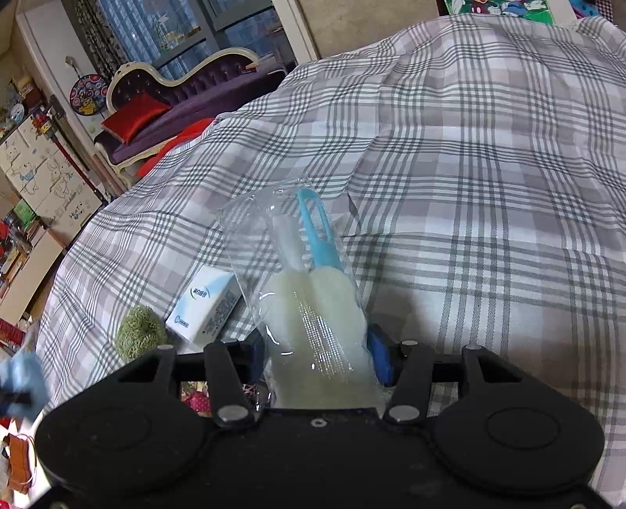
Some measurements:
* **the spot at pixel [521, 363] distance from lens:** 136 millimeters
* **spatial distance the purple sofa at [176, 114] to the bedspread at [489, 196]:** 1582 millimeters
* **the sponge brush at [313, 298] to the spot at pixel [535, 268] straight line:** 160 millimeters
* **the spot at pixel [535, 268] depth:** 167 millimeters
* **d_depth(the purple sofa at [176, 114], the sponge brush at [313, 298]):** 1161 millimeters
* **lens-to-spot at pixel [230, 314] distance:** 249 millimeters
